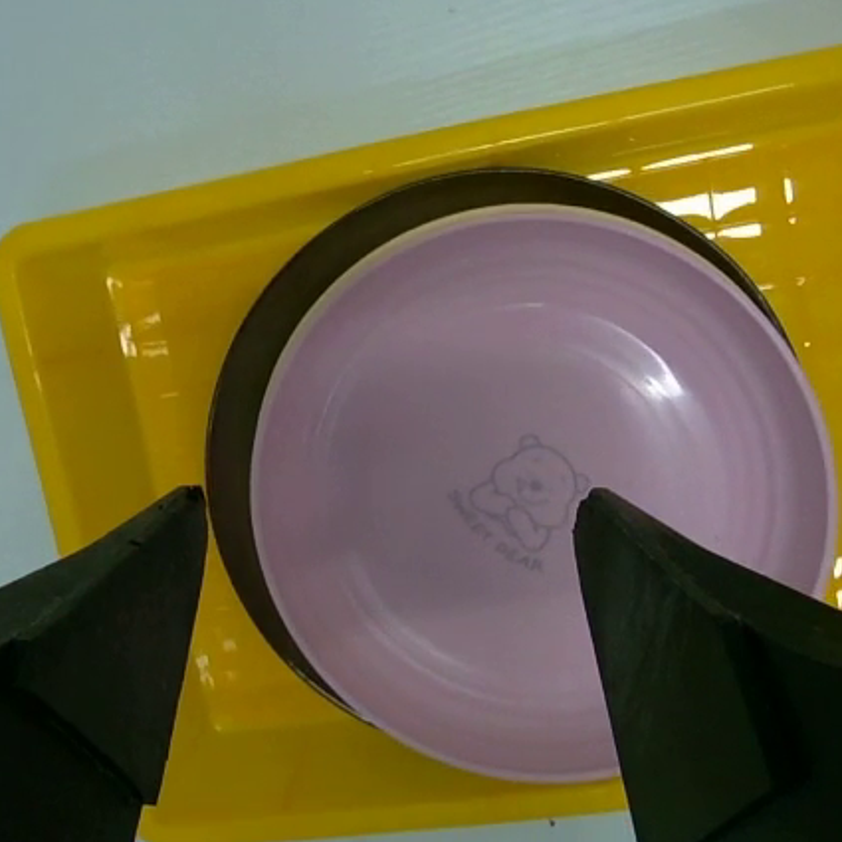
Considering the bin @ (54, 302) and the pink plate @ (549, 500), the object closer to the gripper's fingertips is the pink plate.
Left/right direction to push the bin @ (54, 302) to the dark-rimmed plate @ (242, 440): right.
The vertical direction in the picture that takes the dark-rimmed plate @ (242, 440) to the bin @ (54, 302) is up.
